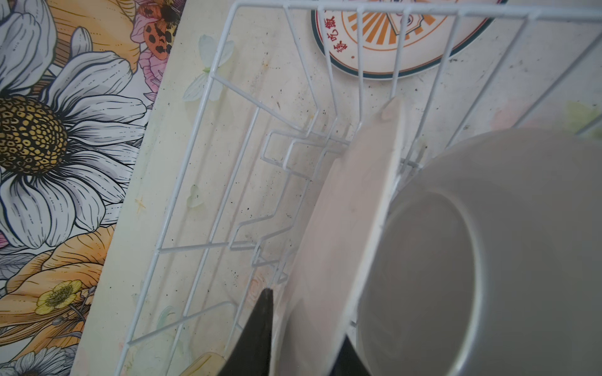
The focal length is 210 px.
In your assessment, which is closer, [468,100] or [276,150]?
[468,100]

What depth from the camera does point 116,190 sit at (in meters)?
0.413

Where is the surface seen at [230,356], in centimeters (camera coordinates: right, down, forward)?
(-1.8, 4.8, 6.2)

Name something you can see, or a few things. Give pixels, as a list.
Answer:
- white dish (472, 260)

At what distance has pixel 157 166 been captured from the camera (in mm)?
368

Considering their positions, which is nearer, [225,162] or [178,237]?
[225,162]

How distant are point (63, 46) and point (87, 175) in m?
0.185

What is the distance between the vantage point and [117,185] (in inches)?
16.18

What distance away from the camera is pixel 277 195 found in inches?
10.36

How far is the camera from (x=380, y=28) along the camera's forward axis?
0.713ft

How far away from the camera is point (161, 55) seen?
0.396 metres

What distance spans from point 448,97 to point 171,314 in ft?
1.449

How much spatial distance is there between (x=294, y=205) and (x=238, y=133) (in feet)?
0.418

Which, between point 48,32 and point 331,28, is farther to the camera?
point 48,32

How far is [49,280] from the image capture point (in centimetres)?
37.5

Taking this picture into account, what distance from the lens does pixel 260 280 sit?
0.864 ft

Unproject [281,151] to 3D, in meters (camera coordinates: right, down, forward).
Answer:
(-0.015, -0.034, 0.265)

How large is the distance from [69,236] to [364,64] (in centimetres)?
54.0
